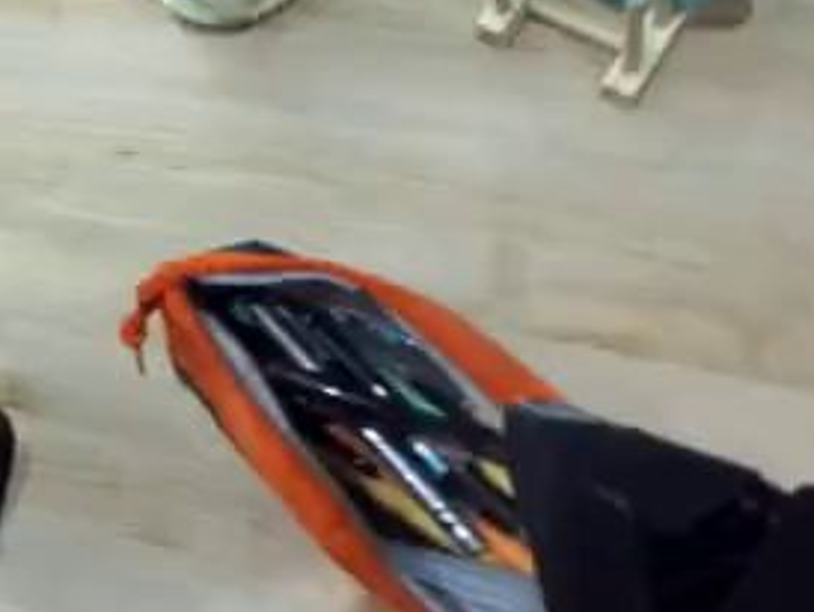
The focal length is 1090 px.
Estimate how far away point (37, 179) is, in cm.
58.7
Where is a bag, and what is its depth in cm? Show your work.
Position in the image: (251, 304)
Edge pixels: (295, 516), (470, 326)
Size in pixels = √((470 − 295)² + (516 − 326)²) = 258 px
Physical size ≈ 10.5 cm
Distance = focal length × physical size / size in pixels = 1090 × 10.5 / 258 = 44.4 cm
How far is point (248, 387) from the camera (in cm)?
44.0
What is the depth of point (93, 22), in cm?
60.0
